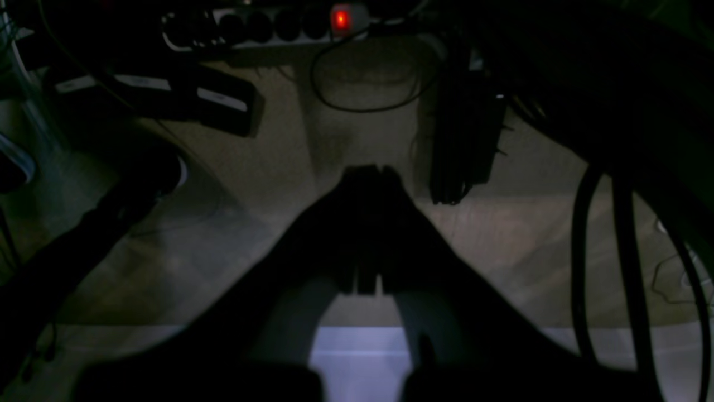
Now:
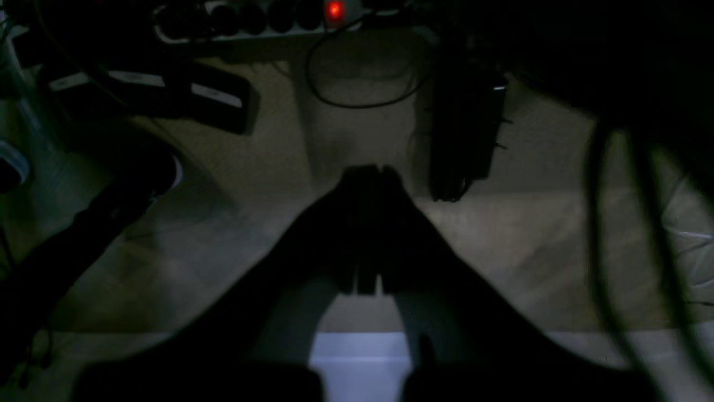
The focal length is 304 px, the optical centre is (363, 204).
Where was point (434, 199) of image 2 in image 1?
[434, 201]
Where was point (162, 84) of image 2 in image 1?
[168, 87]
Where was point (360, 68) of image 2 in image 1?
[364, 74]
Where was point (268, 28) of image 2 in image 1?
[274, 36]
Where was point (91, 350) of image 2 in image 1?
[97, 343]
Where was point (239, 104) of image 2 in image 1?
[244, 108]
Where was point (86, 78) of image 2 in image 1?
[93, 81]
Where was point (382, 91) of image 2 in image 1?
[386, 96]
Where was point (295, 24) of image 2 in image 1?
[302, 33]
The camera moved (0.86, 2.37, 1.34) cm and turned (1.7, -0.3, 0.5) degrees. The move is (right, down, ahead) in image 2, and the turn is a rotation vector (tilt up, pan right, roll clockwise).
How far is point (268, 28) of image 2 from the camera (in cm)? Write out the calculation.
Match in image 1: (274, 36)
Lens distortion: small
Without the rotation = (274, 36) rotated by (-1.7, 0.3, -0.5) degrees = (276, 49)
Shift in y = 49 - 28 = 21 px
Pixels from centre = 49 - 204 = -155 px
Depth = (focal length * move down - pixels from centre * move ahead) / shift = (304 * 2.37 - (-155) * 1.34) / 21 = (720.48 - (-207.7)) / 21 = 928.18 / 21 = 44.2 cm
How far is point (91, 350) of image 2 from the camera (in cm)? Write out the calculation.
Match in image 1: (97, 343)
Lens distortion: small
Without the rotation = (97, 343) rotated by (-1.7, 0.3, -0.5) degrees = (97, 356)
Shift in x = 97 - 91 = 6 px, too small to triangulate
Depth: about 103.3 cm
